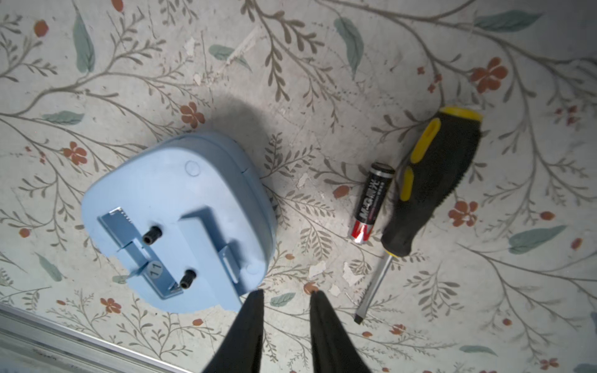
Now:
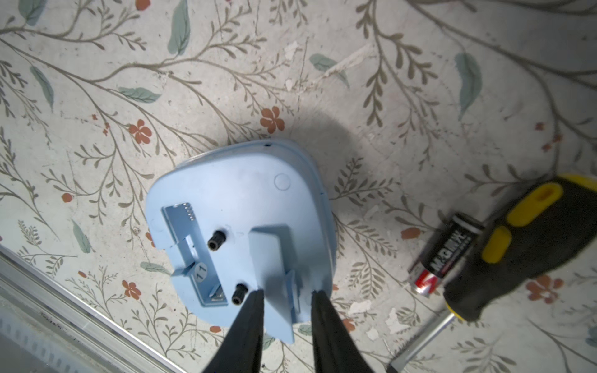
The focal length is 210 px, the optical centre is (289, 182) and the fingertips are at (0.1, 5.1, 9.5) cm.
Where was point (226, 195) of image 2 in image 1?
[148, 192]
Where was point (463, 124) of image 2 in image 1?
[357, 83]
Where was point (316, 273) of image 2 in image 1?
[246, 243]
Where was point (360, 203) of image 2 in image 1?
[291, 175]
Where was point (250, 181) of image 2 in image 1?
[164, 174]
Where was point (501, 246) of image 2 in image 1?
[409, 183]
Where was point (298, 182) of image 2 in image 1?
[206, 165]
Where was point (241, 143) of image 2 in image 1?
[161, 142]
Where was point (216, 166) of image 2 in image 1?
[132, 168]
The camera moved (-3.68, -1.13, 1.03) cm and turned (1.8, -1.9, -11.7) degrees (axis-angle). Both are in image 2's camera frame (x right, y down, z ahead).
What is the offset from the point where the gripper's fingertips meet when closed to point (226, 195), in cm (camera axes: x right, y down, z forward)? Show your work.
Same point in image 1: (148, 192)
Lens distortion: small
Corrected for the turn = (148, 192) rotated by (-1.8, 1.9, 11.7) degrees = (158, 171)
Shift in x = 158 − 226 = -68 px
Pixels from centre = 158 − 289 = -131 px
Depth = (focal length × move right − pixels from centre × move ahead) ÷ shift = (210 × (-3.68) − (-131) × 1.03) ÷ (-68) = (-772.8 − (-134.93)) ÷ (-68) = -637.87 ÷ (-68) = 9.4 cm
Right of the camera = (x − centre x) × depth ÷ focal length = (226 − 289) × 9.4 ÷ 210 = -2.8 cm
Down from the camera = (y − centre y) × depth ÷ focal length = (195 − 182) × 9.4 ÷ 210 = 0.6 cm
From the fingertips = (right, down, depth) − fingertips = (-2.8, 0.6, 9.4) − (0.1, 5.1, 9.5) = (-2.9, -4.5, -0.1) cm
Would the fingertips close on that exact spot? no
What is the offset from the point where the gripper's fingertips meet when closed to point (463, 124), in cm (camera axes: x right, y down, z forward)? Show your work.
Same point in image 1: (357, 83)
Lens distortion: small
Corrected for the turn = (357, 83) rotated by (-1.8, 1.9, 11.7) degrees = (382, 106)
Shift in x = 382 − 463 = -81 px
Pixels from centre = 382 − 289 = 93 px
Depth = (focal length × move right − pixels from centre × move ahead) ÷ shift = (210 × (-3.68) − 93 × 1.03) ÷ (-81) = (-772.8 − 95.79) ÷ (-81) = -868.59 ÷ (-81) = 10.7 cm
Right of the camera ≈ 8.9 cm
Down from the camera ≈ -2.8 cm
From the fingertips = (right, down, depth) − fingertips = (8.9, -2.8, 10.7) − (0.1, 5.1, 9.5) = (8.8, -7.9, 1.2) cm
Would the fingertips close on that exact spot? no
